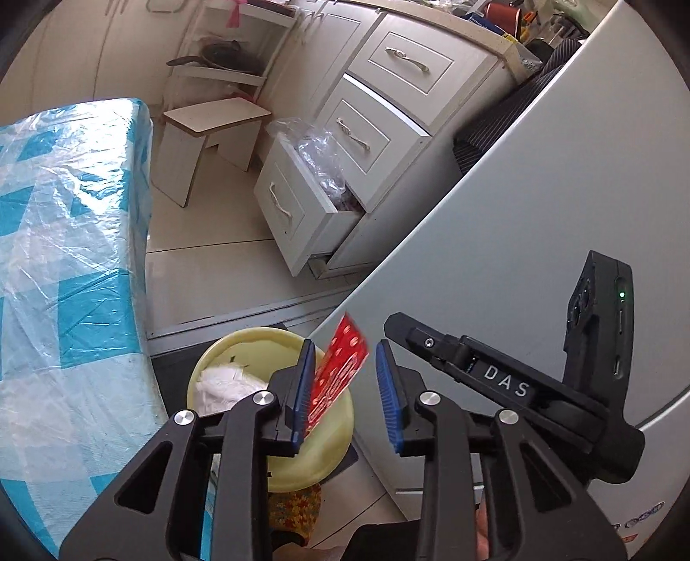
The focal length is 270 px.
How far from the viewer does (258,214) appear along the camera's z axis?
0.831 metres

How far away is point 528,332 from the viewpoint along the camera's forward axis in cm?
24.1

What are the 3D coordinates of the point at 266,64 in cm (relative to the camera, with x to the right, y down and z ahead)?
(-30.5, -85.8, 76.6)

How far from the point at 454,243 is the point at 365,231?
1.169ft

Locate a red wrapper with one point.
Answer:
(339, 373)

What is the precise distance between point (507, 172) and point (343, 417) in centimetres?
36.8

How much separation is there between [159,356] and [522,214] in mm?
653

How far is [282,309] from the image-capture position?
0.685 metres

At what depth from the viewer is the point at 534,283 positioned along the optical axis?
231mm

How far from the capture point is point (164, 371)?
0.433 meters

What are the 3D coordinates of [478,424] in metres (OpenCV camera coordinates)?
(0.042, 0.044, 0.066)

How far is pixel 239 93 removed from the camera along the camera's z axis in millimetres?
782

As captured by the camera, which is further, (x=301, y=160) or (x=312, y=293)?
(x=312, y=293)

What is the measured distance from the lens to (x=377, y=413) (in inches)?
17.51

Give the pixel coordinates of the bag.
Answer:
(220, 384)

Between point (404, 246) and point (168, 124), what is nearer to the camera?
point (404, 246)

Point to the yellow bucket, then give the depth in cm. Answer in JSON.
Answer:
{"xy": [328, 458], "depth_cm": 29.1}

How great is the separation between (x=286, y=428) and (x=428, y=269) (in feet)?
0.956

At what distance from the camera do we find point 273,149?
2.097 ft

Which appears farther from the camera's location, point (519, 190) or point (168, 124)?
point (168, 124)
